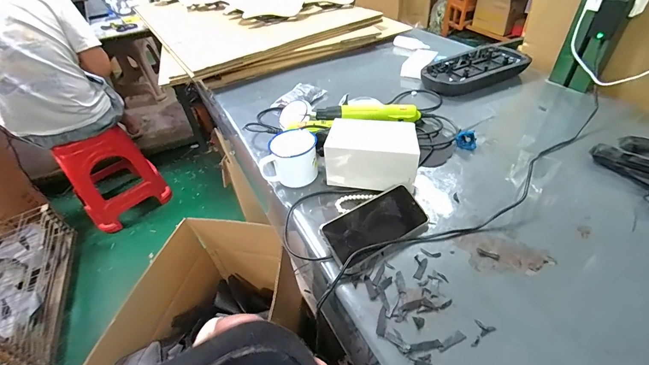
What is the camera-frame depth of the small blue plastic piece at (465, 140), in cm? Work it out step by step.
Edges: (455, 140), (476, 140)
Actual span across the view ≈ 4.3 cm
Span in pixels = 476 − 455 = 21 px
Focal length ≈ 320 px
Distance = focal length × actual span / span in pixels = 320 × 4.3 / 21 = 65.5 cm
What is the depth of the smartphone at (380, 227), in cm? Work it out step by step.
Edges: (330, 250), (417, 202)
Actual span across the view ≈ 15.5 cm
Span in pixels = √((417 − 330)² + (250 − 202)²) = 99 px
Distance = focal length × actual span / span in pixels = 320 × 15.5 / 99 = 50.1 cm
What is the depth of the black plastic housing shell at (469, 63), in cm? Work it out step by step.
Edges: (425, 88), (526, 54)
Actual span across the view ≈ 29.1 cm
Span in pixels = √((526 − 425)² + (88 − 54)²) = 107 px
Distance = focal length × actual span / span in pixels = 320 × 29.1 / 107 = 87.0 cm
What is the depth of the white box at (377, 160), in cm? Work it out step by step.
Edges: (323, 155), (420, 155)
Actual span across the view ≈ 17.5 cm
Span in pixels = 420 − 323 = 97 px
Distance = focal length × actual span / span in pixels = 320 × 17.5 / 97 = 57.7 cm
